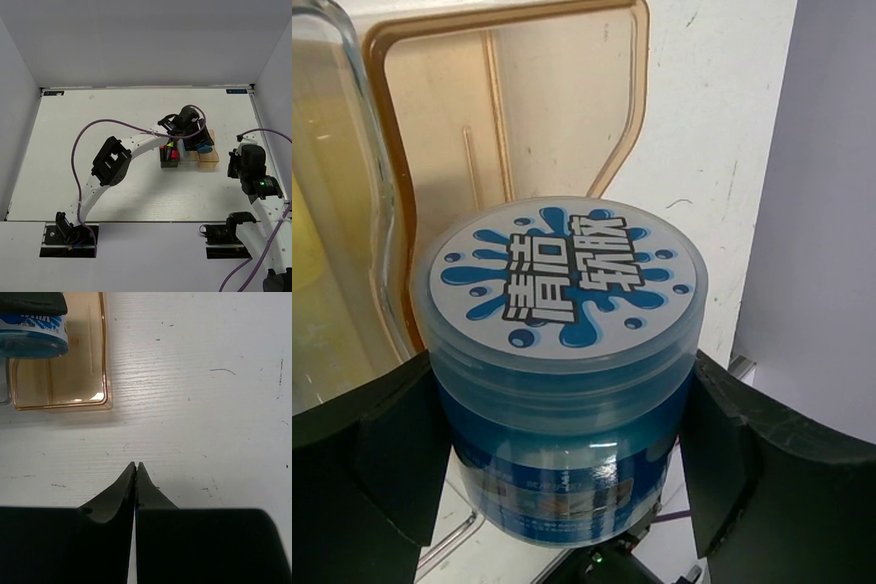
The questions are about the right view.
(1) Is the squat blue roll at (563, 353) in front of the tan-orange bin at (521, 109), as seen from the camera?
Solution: yes
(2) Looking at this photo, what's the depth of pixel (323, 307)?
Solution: It's 14.4 centimetres away.
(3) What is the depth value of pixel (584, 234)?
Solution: Looks like 12.0 centimetres.
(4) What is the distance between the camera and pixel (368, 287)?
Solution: I'd estimate 16.9 centimetres.
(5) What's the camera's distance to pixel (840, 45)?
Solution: Looks like 35.5 centimetres.
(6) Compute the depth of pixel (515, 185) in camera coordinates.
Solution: 19.9 centimetres.
